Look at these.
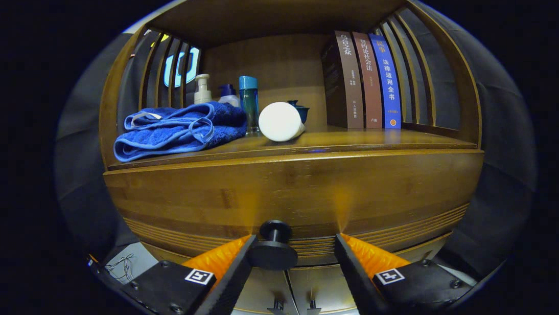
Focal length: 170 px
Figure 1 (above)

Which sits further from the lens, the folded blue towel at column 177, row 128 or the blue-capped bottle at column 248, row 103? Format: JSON {"estimate": "blue-capped bottle"}
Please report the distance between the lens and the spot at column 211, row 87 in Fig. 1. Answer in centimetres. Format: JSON {"estimate_cm": 44.8}
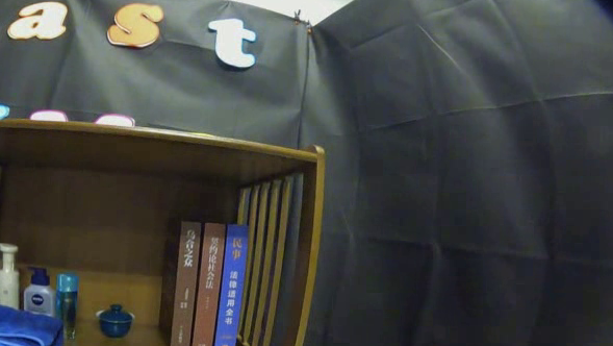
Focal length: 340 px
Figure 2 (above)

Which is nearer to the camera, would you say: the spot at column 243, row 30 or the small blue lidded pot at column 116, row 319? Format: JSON {"estimate": "small blue lidded pot at column 116, row 319"}
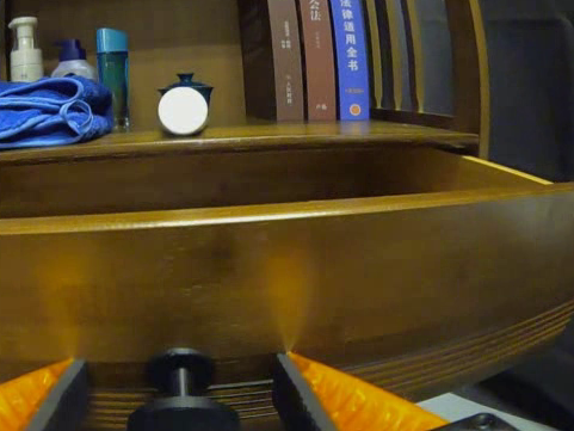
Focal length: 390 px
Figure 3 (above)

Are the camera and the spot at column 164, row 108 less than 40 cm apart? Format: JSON {"estimate": true}
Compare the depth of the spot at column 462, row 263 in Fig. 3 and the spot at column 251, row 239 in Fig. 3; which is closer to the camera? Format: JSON {"estimate": "spot at column 251, row 239 in Fig. 3"}
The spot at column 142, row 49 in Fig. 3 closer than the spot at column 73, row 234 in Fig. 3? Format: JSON {"estimate": false}
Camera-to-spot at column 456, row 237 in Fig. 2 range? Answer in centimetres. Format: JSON {"estimate_cm": 77.7}
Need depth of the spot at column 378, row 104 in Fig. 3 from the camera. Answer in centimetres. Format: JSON {"estimate_cm": 46.8}
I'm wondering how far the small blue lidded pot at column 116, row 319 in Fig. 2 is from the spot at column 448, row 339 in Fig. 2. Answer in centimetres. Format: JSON {"estimate_cm": 74.0}
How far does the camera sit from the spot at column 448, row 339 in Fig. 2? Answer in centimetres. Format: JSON {"estimate_cm": 68.3}
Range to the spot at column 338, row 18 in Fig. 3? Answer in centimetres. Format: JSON {"estimate_cm": 41.6}
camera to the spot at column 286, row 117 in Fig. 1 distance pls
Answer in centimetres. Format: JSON {"estimate_cm": 14.5}
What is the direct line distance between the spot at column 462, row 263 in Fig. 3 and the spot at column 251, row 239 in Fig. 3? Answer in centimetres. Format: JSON {"estimate_cm": 10.0}
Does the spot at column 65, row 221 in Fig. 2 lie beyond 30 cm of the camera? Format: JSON {"estimate": true}
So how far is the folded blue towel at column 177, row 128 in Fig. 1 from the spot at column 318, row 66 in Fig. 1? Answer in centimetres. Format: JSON {"estimate_cm": 42.0}
